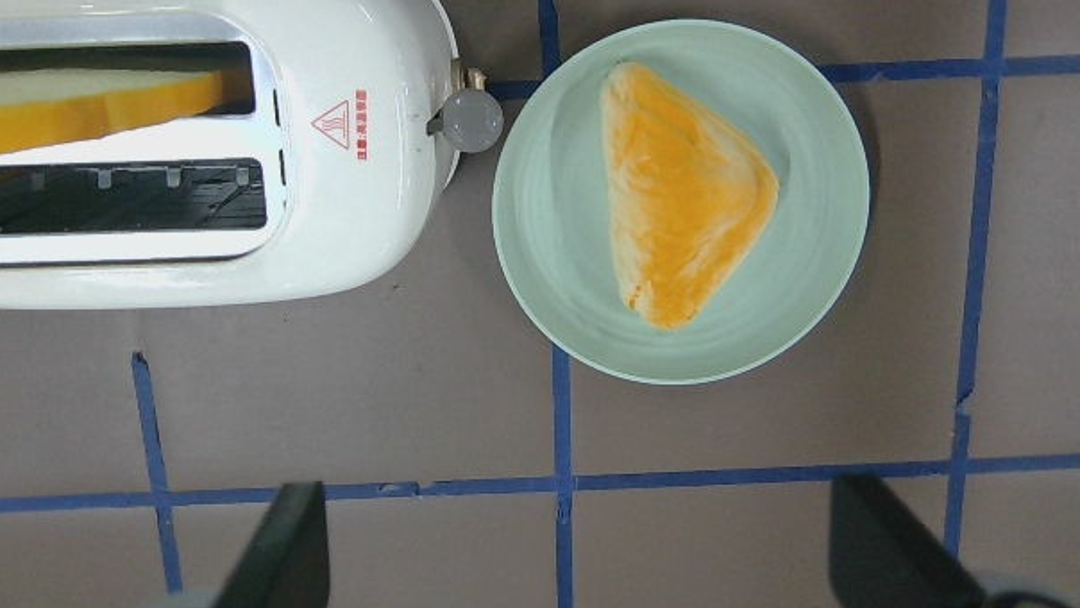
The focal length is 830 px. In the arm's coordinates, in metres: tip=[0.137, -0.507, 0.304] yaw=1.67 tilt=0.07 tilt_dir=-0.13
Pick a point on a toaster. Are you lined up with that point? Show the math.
Toaster: pixel (290, 194)
Spot straight below the gripper: (543, 213)
Offset right in the image: about -0.095 m
Offset up in the image: about 0.038 m
Image right, in the arm's axes = (cos(yaw), sin(yaw)) = (cos(1.67), sin(1.67)) = (-0.099, 0.995)
Image up, in the arm's axes = (-sin(yaw), cos(yaw)) = (-0.995, -0.099)
Move = offset right * image right + offset up * image up = -0.095 * (-0.099, 0.995) + 0.038 * (-0.995, -0.099) = (-0.028, -0.098) m
New position = tip + move = (0.137, -0.507) + (-0.028, -0.098) = (0.109, -0.605) m
Length of the move = sqrt((-0.028)^2 + (-0.098)^2) = 0.102 m
Lined up (within 0.02 m)? 0.102 >= 0.02, so no
